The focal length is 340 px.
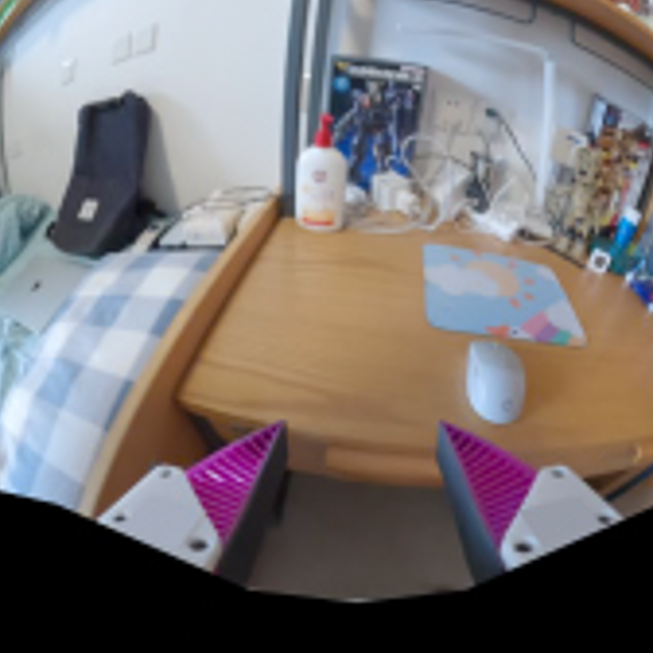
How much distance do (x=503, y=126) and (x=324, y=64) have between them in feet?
1.368

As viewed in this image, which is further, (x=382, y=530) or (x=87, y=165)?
(x=87, y=165)

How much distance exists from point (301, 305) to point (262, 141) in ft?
1.764

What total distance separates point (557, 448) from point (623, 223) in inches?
24.60

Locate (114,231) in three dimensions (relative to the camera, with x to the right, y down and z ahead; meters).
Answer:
(-0.613, -0.251, 0.803)

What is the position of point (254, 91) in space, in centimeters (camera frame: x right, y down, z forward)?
(-18.9, -55.6, 66.3)

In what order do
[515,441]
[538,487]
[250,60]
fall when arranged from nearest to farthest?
[538,487], [515,441], [250,60]

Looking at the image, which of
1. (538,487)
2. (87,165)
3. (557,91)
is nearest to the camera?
(538,487)

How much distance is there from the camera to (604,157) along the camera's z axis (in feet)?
1.603

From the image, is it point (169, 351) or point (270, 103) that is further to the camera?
point (270, 103)

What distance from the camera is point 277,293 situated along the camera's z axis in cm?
46.9

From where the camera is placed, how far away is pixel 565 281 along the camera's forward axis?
511 mm

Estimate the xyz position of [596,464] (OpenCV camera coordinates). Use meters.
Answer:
(0.323, 0.183, 0.289)

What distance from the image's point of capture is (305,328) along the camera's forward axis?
424mm

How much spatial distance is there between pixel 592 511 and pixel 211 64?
38.39 inches

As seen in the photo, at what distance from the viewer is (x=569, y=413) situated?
320 mm

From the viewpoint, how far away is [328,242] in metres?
0.567

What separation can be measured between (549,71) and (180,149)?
3.199ft

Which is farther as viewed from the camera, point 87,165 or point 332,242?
point 87,165

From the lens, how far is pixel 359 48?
549mm

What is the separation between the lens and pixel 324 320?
0.433 m

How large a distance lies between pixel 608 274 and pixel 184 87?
1.143 m

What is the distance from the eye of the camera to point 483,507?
0.285 ft
